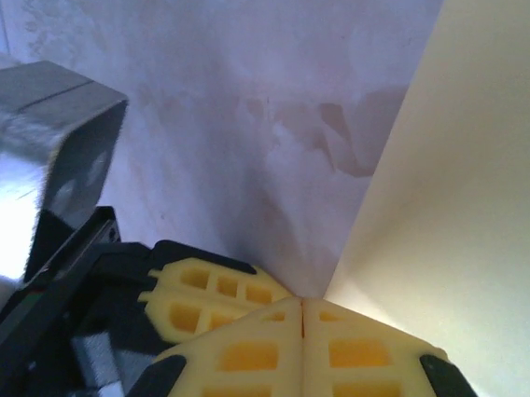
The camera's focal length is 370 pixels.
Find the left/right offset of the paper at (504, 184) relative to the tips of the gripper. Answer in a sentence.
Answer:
I need to move sideways to line up with the paper at (504, 184), and the move is 4.5 centimetres to the right.
